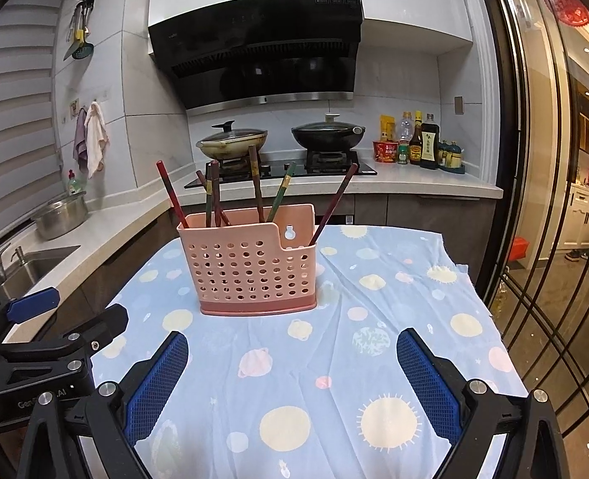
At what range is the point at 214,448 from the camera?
18.5 cm

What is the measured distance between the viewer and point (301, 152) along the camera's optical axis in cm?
134.6

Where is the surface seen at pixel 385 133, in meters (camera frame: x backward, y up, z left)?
(-1.246, 0.571, -0.479)

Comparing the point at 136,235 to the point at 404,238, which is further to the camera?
the point at 136,235

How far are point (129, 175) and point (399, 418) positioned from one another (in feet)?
3.56

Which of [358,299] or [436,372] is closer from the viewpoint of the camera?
[436,372]

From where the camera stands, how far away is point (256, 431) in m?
0.21

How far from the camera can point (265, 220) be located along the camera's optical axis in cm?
37.2

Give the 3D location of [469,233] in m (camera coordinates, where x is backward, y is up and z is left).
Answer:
(-0.893, 0.041, -0.717)

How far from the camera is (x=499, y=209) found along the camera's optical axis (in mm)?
832

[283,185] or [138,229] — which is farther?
[138,229]

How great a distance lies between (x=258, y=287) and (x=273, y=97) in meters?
1.15

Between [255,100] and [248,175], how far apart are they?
1.608 feet

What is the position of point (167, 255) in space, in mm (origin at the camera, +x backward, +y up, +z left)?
(-563, -34, 301)

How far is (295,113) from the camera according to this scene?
1262 mm

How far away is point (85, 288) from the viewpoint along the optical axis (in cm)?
46.3

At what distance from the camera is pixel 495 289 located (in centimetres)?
90.6

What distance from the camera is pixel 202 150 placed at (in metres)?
1.03

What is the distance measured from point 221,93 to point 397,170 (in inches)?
36.69

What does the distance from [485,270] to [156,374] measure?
128.5cm

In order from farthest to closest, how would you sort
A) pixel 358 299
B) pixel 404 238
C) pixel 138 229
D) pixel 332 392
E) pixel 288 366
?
pixel 138 229, pixel 404 238, pixel 358 299, pixel 288 366, pixel 332 392

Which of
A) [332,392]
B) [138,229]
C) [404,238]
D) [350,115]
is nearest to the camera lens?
[332,392]

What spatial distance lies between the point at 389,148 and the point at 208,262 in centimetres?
111.3
